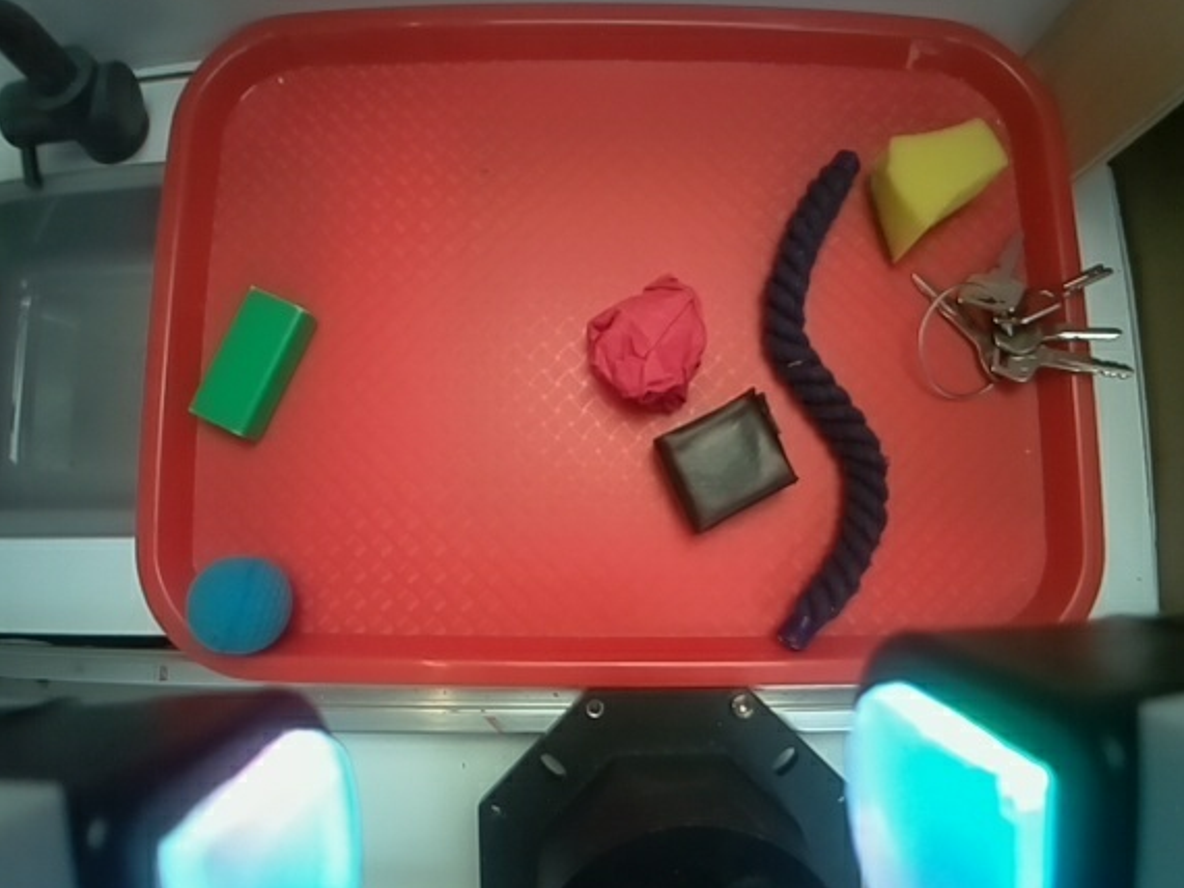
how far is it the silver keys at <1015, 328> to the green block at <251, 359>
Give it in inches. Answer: I'd say 13.1in.
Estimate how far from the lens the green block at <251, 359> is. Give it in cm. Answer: About 28.6cm from the camera.
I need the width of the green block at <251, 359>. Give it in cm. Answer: Around 3.5cm across.
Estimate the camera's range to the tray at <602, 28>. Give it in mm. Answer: The depth is 298mm.
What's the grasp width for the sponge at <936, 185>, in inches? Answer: roughly 1.6in
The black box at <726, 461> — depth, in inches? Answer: That's 10.9in.
